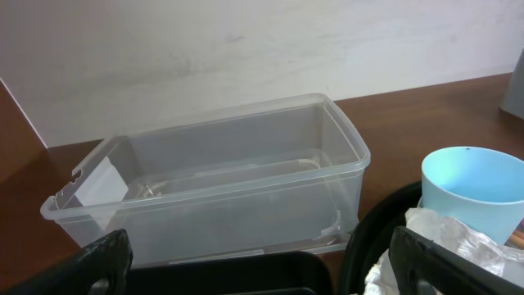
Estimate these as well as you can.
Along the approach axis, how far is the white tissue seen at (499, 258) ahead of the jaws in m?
about 0.051 m
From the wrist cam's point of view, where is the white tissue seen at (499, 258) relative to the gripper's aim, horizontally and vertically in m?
right by 0.154 m; down by 0.066 m
